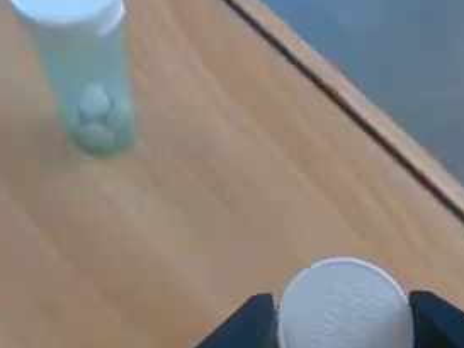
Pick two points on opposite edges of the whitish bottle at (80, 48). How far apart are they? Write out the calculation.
Physical size ≈ 2.4 cm
Edge pixels: (41, 65), (121, 31)
Size in pixels = √((121 − 41)² + (65 − 31)²) = 87 px
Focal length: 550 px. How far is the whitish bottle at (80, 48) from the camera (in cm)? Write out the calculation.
Depth = focal length × physical size / size in pixels = 550 × 2.4 / 87 = 15.2 cm
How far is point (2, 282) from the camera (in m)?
0.162
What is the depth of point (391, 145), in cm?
20.8
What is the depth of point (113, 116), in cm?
17.3
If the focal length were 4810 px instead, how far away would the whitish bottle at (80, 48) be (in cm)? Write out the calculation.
Depth = focal length × physical size / size in pixels = 4810 × 2.4 / 87 = 132.7 cm
